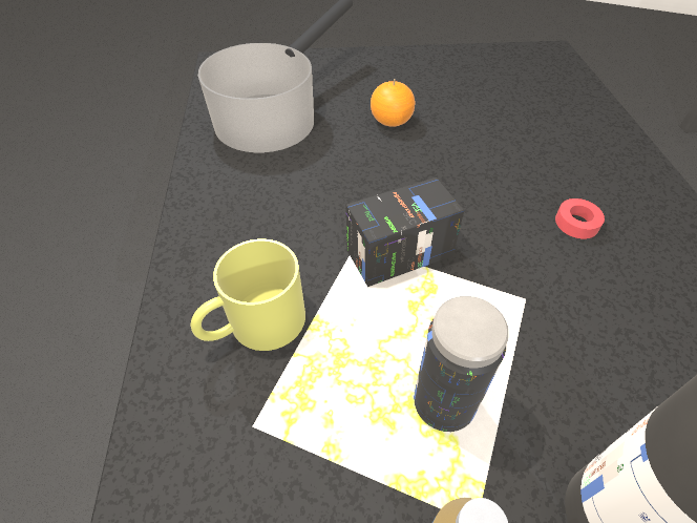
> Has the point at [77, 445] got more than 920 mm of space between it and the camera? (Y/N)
Y
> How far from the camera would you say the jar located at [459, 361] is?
approx. 353 mm
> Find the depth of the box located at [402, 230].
approx. 516 mm
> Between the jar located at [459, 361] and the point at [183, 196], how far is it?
approx. 483 mm
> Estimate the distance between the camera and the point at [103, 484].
approx. 440 mm
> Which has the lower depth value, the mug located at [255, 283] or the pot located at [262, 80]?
the mug
